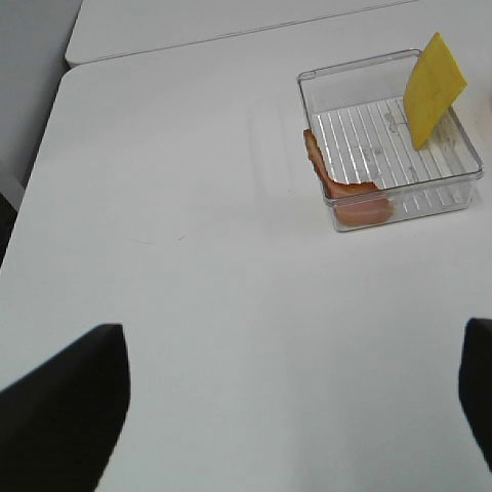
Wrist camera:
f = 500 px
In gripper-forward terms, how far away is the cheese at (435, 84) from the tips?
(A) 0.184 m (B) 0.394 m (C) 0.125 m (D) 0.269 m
(B) 0.394 m
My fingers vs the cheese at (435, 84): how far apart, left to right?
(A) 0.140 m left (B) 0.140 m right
(B) 0.140 m right
